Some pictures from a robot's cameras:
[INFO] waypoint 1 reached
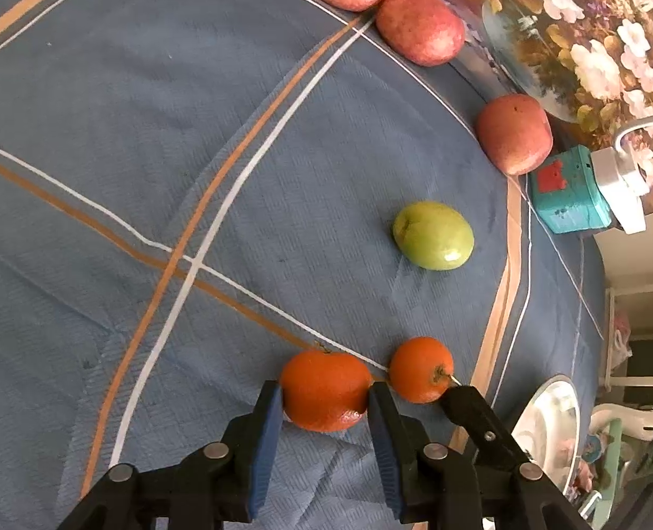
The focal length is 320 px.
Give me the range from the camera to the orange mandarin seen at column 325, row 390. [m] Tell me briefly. Around 0.114 m.
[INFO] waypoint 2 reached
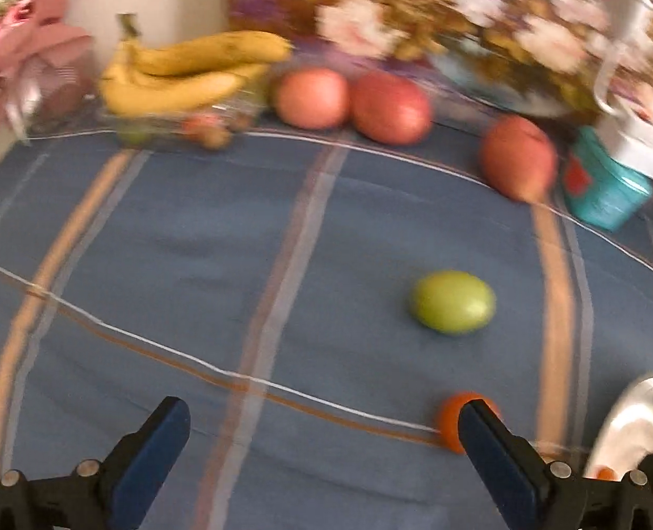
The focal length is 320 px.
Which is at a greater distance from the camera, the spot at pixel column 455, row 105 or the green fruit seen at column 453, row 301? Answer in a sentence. The more distant is the spot at pixel column 455, row 105.
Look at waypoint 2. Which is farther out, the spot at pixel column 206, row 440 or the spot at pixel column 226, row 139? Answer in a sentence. The spot at pixel column 226, row 139, it's more distant.
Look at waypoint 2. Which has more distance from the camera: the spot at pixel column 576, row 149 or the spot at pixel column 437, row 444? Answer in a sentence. The spot at pixel column 576, row 149 is further away.
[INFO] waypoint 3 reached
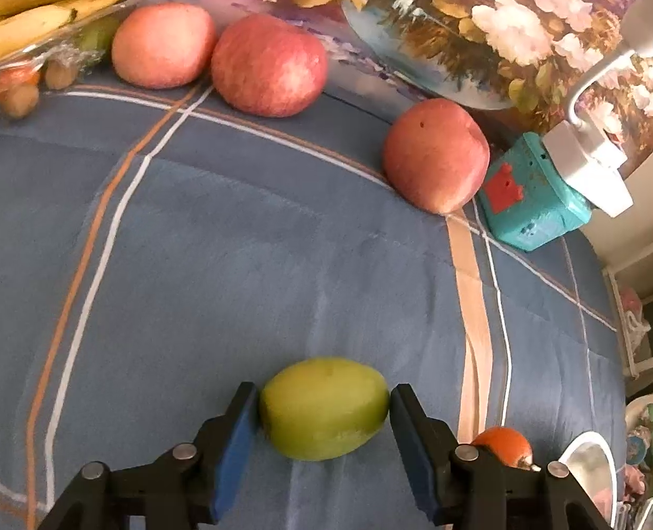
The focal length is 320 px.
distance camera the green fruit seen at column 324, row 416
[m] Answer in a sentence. I'd estimate 0.095 m.
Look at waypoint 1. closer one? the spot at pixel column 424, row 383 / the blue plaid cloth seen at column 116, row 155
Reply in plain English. Going with the blue plaid cloth seen at column 116, row 155.
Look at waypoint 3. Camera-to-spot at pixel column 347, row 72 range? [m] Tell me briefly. Around 0.232 m.
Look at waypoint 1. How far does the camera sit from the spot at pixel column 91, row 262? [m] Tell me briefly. 0.107 m from the camera.
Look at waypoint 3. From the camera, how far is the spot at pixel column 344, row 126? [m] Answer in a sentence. It's about 0.231 m away.
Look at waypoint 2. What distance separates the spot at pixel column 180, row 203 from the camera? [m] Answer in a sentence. It's 0.254 m away.
